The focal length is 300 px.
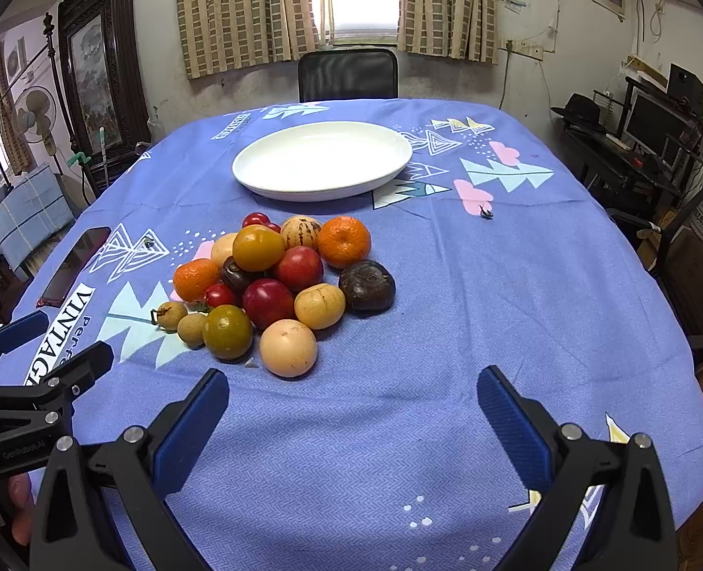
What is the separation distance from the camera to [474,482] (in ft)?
0.46

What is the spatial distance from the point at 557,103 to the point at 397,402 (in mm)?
1805

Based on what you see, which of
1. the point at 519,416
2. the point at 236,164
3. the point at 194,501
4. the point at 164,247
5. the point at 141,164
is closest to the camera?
the point at 519,416

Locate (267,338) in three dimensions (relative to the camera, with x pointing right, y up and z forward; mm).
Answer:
(-58, -36, 198)

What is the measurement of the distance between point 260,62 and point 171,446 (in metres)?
1.50

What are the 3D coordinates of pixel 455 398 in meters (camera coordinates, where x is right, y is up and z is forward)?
(0.070, -0.077, 0.182)

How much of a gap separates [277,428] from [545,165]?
1.709 feet

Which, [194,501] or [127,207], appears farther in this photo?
[127,207]

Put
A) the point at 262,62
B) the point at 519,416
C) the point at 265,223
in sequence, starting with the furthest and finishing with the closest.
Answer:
the point at 262,62 > the point at 265,223 > the point at 519,416

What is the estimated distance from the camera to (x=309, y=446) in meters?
0.16

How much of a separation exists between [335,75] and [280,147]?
2.912 feet

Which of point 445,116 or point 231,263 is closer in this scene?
point 231,263

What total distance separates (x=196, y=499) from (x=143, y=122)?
1.86m

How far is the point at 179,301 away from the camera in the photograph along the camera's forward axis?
0.23 m

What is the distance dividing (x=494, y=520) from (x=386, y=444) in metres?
0.09

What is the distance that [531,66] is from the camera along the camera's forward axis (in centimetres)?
101.5

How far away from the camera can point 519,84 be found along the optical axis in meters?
1.11

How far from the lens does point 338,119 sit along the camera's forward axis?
568 millimetres

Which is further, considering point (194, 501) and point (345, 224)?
point (345, 224)

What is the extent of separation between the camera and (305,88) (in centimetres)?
107.9

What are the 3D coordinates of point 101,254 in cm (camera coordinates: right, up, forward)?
(-35.2, 4.3, 30.9)

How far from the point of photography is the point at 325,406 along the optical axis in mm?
182

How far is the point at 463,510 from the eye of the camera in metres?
0.13
